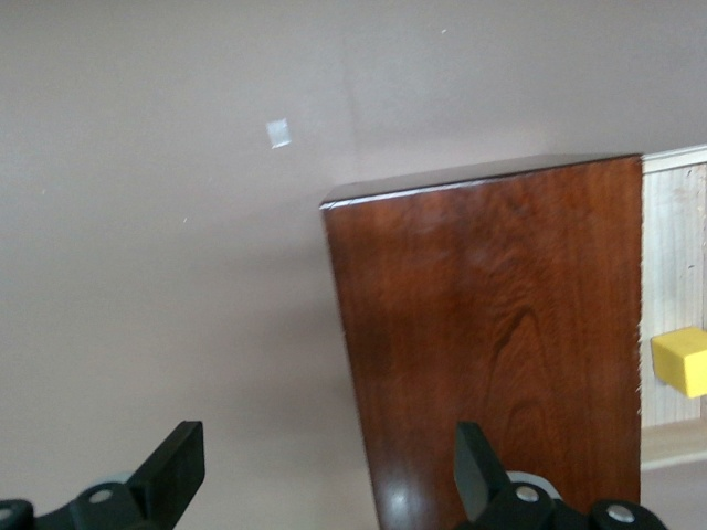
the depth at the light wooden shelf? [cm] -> 46.4 centimeters
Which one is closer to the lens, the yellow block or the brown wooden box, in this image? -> The brown wooden box
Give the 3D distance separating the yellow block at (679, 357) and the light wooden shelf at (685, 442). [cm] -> 11.0 centimeters
